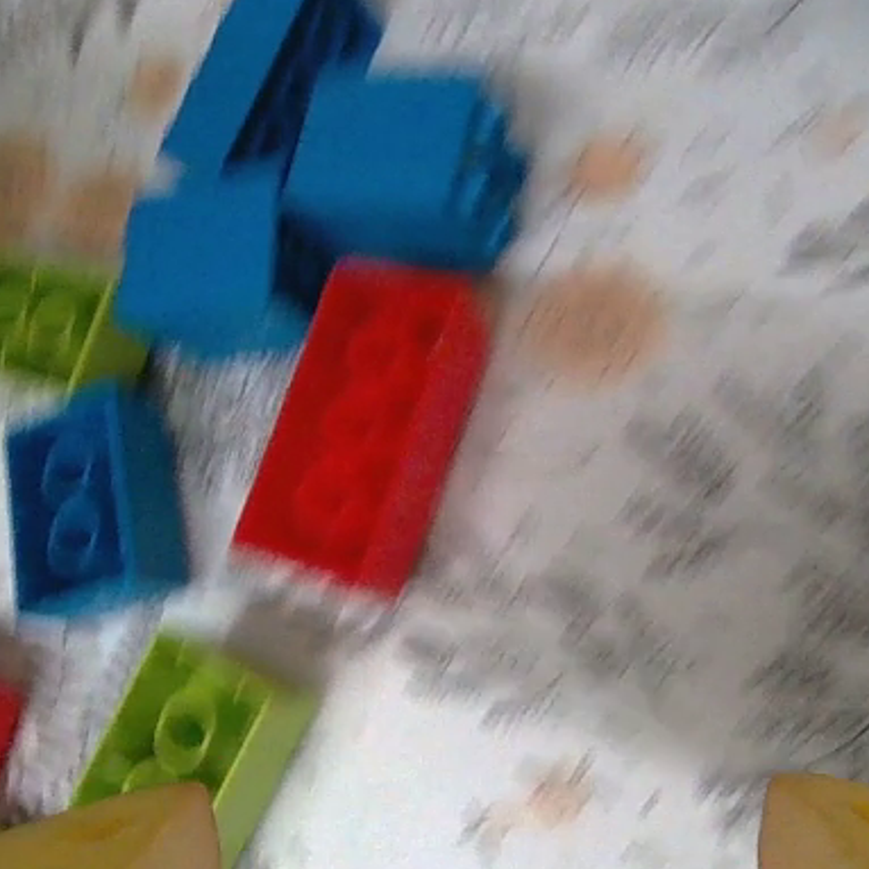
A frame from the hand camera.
Would the small blue brick at pixel [96, 516] mostly fit inside a crop of the image's right half?
no
Which way, left or right, should the robot turn its wrist to bring the small blue brick at pixel [96, 516] to the middle of the picture?
left
